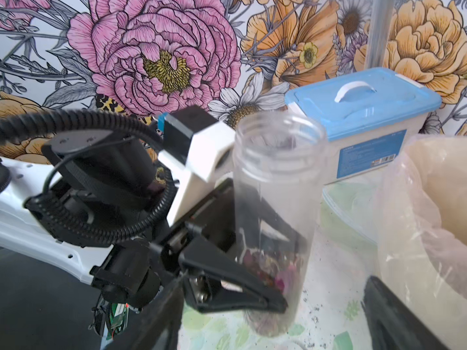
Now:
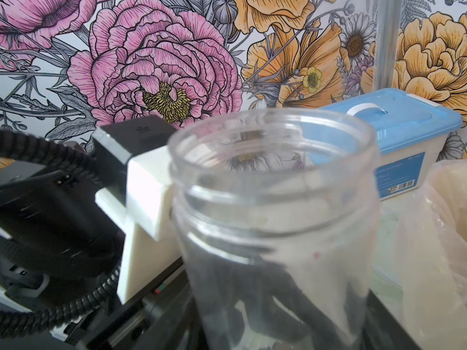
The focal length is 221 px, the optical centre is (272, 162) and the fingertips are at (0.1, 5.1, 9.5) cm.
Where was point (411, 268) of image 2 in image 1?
[385, 217]
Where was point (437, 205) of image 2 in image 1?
[410, 169]
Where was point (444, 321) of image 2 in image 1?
[405, 246]
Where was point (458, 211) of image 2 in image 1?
[426, 176]
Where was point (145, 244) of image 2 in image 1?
[194, 185]
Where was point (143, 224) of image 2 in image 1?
[198, 172]
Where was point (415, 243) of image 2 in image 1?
[390, 198]
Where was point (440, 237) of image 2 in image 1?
[409, 192]
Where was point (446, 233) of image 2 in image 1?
[413, 188]
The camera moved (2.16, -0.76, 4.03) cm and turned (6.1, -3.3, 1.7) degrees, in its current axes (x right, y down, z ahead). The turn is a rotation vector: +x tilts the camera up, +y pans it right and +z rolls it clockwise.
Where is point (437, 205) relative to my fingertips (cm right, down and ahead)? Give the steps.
In image 1: (410, 169)
Lens distortion: small, but non-square pixels can throw off triangulation
Estimated depth: about 19.8 cm
Right of the camera: about 14.9 cm
Down from the camera: about 3.6 cm
Offset = (right, down, depth) - fingertips = (14.9, 3.6, 19.8) - (0.1, 5.1, 9.5) = (14.8, -1.5, 10.3) cm
Between the fingers? no
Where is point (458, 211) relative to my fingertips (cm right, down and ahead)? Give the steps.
In image 1: (426, 176)
Lens distortion: small, but non-square pixels can throw off triangulation
Estimated depth: about 24.2 cm
Right of the camera: about 20.4 cm
Down from the camera: about 5.0 cm
Offset = (right, down, depth) - fingertips = (20.4, 5.0, 24.2) - (0.1, 5.1, 9.5) = (20.3, -0.1, 14.7) cm
Between the fingers? no
